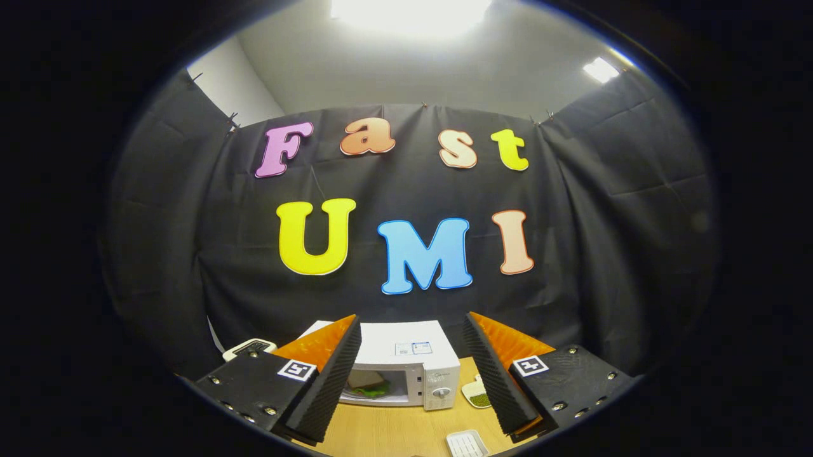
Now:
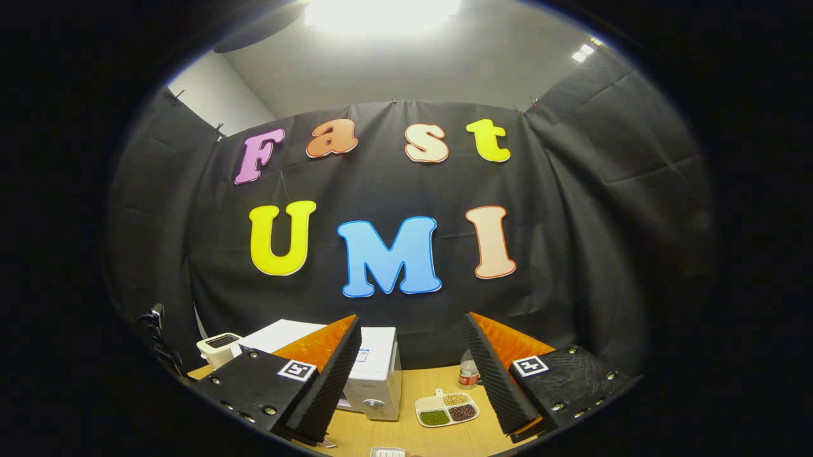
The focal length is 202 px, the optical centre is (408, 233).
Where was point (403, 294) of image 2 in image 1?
[438, 290]
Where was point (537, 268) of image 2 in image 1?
[550, 266]
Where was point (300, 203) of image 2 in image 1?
[338, 201]
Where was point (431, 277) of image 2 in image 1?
[464, 273]
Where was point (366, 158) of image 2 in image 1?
[402, 160]
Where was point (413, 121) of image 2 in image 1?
[444, 126]
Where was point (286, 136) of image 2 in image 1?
[315, 131]
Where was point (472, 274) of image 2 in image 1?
[498, 270]
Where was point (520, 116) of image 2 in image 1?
[536, 127]
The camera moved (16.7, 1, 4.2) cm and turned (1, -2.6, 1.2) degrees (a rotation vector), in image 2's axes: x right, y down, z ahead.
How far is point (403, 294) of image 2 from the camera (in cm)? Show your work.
Same point in image 1: (438, 290)
Lens distortion: too large to triangulate
Depth ≈ 66.4 cm
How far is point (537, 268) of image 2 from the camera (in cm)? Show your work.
Same point in image 1: (550, 266)
Lens distortion: too large to triangulate
Depth ≈ 65.9 cm
